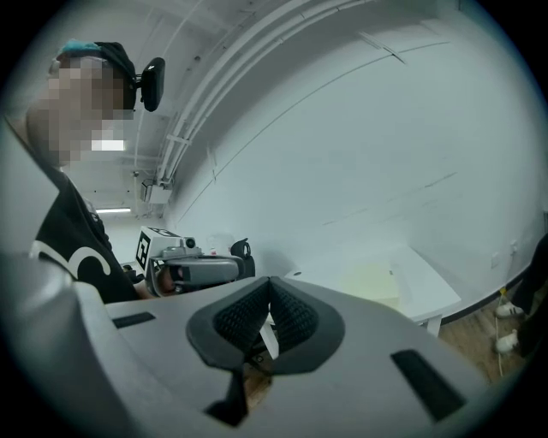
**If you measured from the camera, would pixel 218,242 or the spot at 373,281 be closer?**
the spot at 373,281

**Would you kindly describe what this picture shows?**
A fisheye view over a grey gripper with black jaws shows a person in a dark top and headgear on the left holding a grey device, with a white table against a white wall and another person's feet at the right edge.

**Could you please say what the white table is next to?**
The white table is next to the white wall.

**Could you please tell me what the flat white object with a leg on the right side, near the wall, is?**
It is a white table.

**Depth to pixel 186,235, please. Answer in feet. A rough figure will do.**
9 feet

